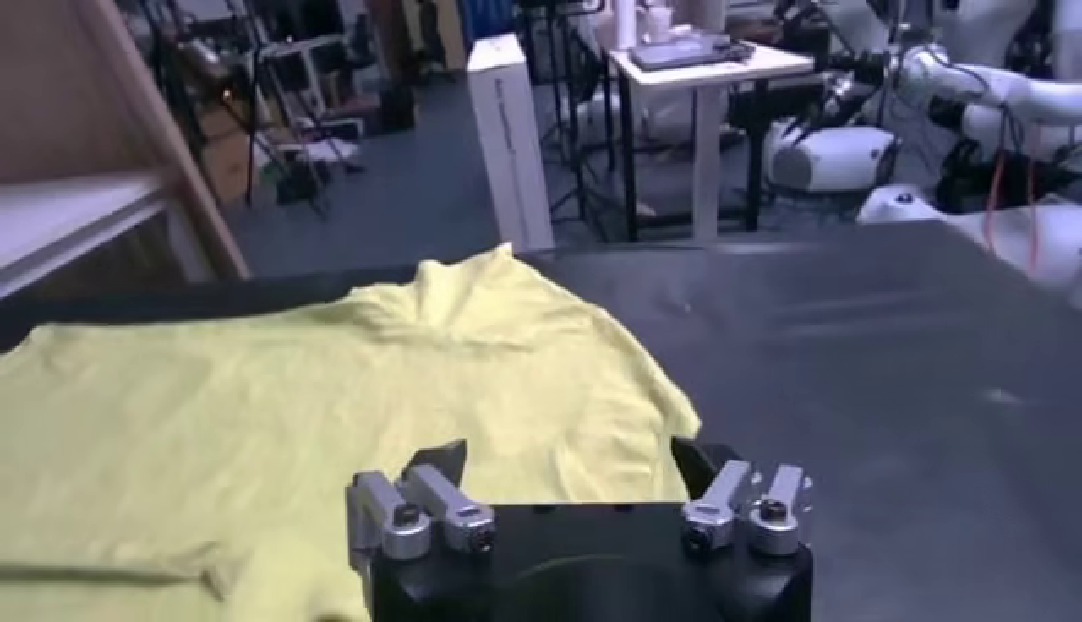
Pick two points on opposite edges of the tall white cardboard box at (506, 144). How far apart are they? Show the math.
True size ~ 11.9 cm
Opposite edges: (481, 150), (538, 139)
Apparent size = sqrt((538 - 481)**2 + (150 - 139)**2) = 58 px
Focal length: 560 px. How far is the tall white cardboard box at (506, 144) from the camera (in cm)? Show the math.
Depth = focal length * true size / apparent size = 560 * 11.9 / 58 = 114.9 cm
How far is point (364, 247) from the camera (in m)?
2.561
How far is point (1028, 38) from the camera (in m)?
1.399
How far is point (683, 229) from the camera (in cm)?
232.2
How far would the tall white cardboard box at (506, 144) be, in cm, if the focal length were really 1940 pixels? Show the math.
Depth = focal length * true size / apparent size = 1940 * 11.9 / 58 = 398.0 cm
